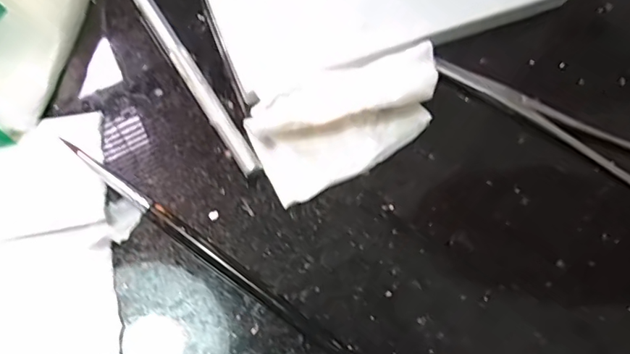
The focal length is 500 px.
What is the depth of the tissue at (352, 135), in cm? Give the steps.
Edge pixels: (259, 161), (437, 76)
True size ≈ 8.1 cm
Apparent size = √((437 − 259)² + (161 − 76)²) = 197 px
Depth = focal length × true size / apparent size = 500 × 8.1 / 197 = 20.6 cm
